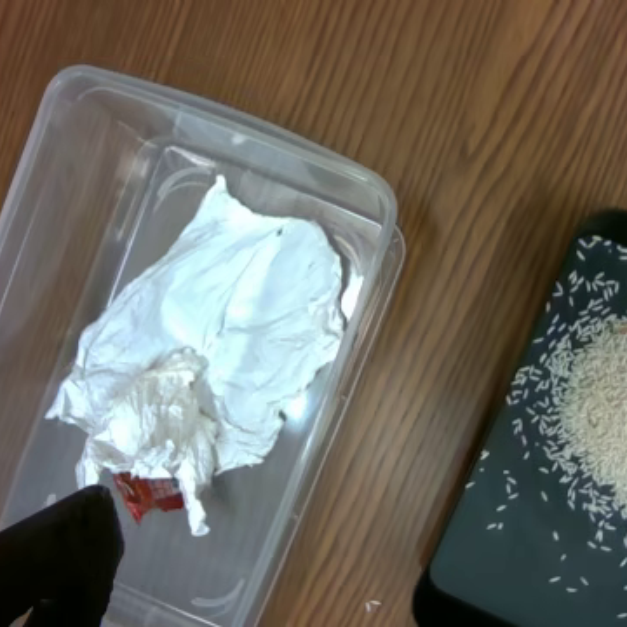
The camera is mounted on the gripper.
How far is the black tray at pixel (x=486, y=586) laterally from where the fingertips are? Answer in a sentence.
=> The lateral move that lines the hand up with the black tray at pixel (x=486, y=586) is 6.3 centimetres right.
If we only count the gripper's forward direction, how far is the black tray at pixel (x=486, y=586) from the fingertips? Answer in a sentence.
=> Along the tool axis, the black tray at pixel (x=486, y=586) sits beyond the tool tip by 18.6 centimetres.
Based on the hand-eye camera, up or down to aim at the black tray at pixel (x=486, y=586)? Answer in a sentence.
=> Pointing the TCP at the black tray at pixel (x=486, y=586) means moving it in the image down.
